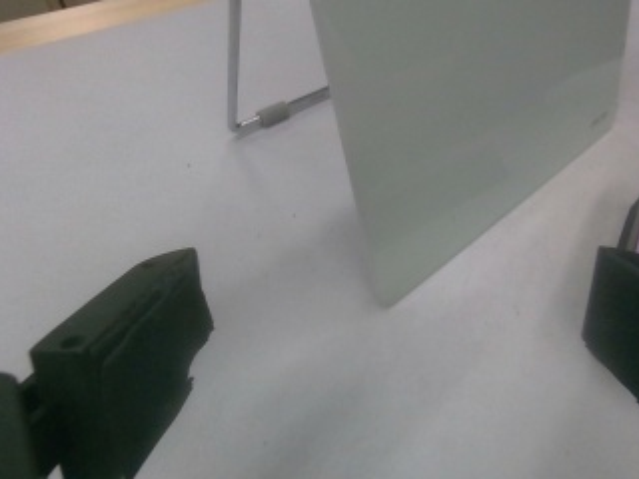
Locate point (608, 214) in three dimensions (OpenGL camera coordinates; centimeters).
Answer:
(15.6, 1.3, -22.2)

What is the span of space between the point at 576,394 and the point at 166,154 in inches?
9.27

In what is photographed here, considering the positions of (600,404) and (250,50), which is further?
(250,50)

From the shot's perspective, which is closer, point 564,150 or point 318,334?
point 318,334

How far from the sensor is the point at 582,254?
205 millimetres

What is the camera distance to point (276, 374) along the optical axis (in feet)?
0.556

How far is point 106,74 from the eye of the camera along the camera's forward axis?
30.5 cm

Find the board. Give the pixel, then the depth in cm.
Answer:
(468, 120), 17.7 cm

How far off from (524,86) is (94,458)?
20.8 centimetres

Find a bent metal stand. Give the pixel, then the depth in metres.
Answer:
[274,114], 0.272 metres

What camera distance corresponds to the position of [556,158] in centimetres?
23.6

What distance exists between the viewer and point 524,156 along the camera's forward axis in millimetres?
213

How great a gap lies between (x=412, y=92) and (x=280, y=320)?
0.344 feet

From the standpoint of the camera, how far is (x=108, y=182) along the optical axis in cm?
23.9

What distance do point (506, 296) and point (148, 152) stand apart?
0.207 meters

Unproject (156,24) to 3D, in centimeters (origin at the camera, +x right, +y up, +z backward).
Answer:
(-12.8, 16.9, -35.0)

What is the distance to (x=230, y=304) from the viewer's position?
191 mm

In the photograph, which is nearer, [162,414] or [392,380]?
[162,414]

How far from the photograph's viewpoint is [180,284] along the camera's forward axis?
83mm
